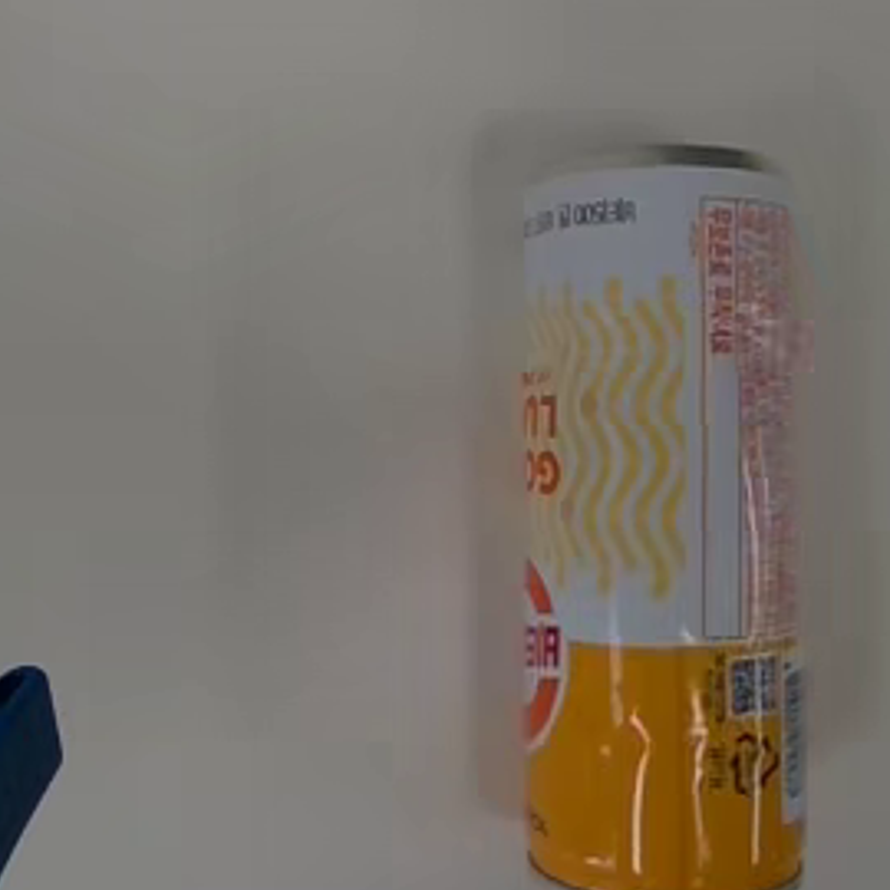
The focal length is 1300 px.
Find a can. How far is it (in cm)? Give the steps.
Location: (664, 674)
Edges: (530, 529), (797, 526)
Apparent size = sqrt((797 - 530)^2 + (529 - 526)^2) = 267 px
True size: about 4.8 cm
Distance from the camera = focal length * true size / apparent size = 1300 * 4.8 / 267 = 23.4 cm
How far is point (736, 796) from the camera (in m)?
0.222
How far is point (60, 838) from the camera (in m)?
0.244
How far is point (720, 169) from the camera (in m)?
0.229
